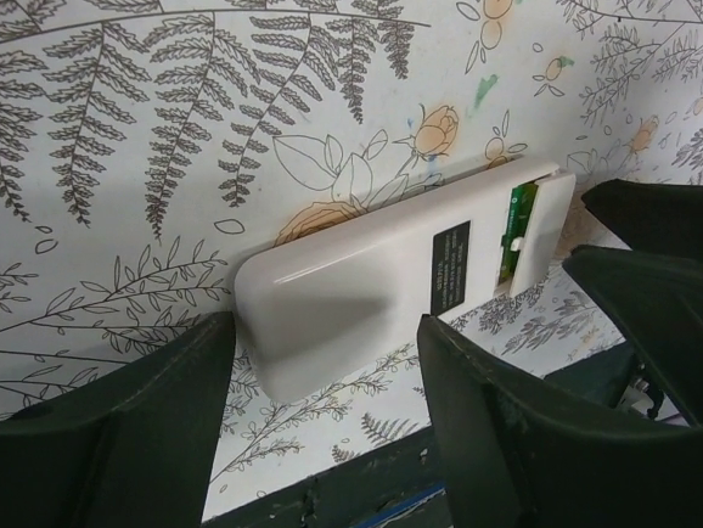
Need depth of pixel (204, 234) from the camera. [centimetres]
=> approx. 13.2 centimetres
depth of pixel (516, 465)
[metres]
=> approx. 0.071 metres
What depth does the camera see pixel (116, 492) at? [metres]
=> approx. 0.067 metres
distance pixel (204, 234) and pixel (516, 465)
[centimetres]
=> approx. 9.7 centimetres
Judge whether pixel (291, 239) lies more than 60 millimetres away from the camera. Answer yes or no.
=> yes
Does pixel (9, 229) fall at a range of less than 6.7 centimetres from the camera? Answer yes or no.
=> no
